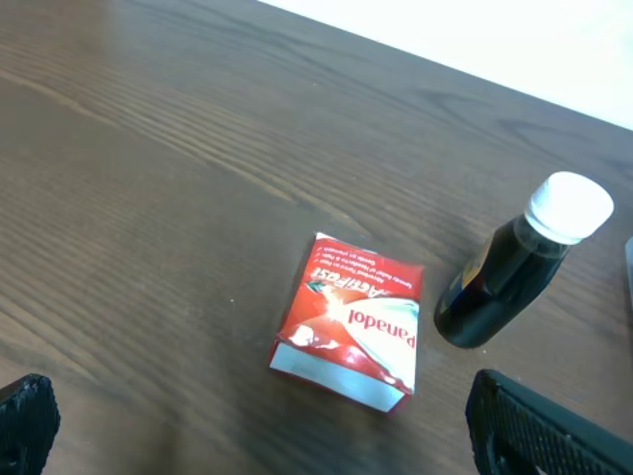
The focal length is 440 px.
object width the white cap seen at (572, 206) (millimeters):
34
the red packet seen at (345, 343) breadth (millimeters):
66
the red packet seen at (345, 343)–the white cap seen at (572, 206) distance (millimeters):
122
